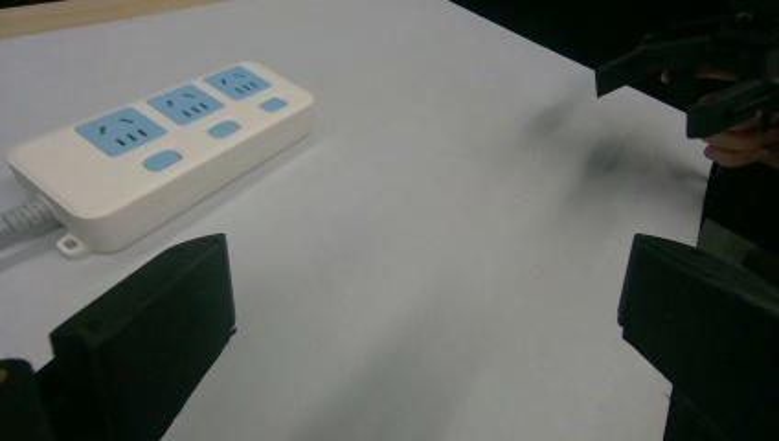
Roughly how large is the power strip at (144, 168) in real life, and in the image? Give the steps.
Real size ≈ 16.0 cm
Edges: (49, 204), (312, 106)
Size in the image = √((312 − 49)² + (204 − 106)²) = 281 px
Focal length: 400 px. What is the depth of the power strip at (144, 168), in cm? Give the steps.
Depth = focal length × real size ÷ size in the image = 400 × 16.0 ÷ 281 = 22.8 cm
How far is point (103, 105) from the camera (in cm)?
27.6
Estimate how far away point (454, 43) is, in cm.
47.3
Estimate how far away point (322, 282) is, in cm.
22.0
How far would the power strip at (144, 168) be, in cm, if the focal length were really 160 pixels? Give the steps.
Depth = focal length × real size ÷ size in the image = 160 × 16.0 ÷ 281 = 9.1 cm
